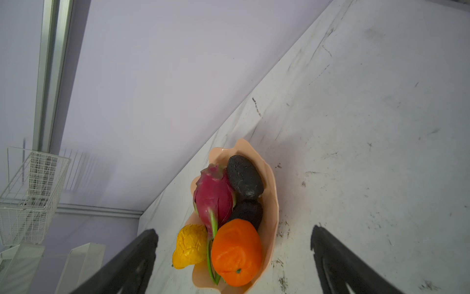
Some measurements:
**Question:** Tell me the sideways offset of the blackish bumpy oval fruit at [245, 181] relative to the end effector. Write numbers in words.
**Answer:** Right by two centimetres

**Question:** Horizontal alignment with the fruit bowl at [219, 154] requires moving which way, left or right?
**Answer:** Left

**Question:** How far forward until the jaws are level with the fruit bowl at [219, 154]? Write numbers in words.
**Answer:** Twenty-six centimetres

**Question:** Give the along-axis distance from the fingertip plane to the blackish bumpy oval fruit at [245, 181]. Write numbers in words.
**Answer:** Sixteen centimetres

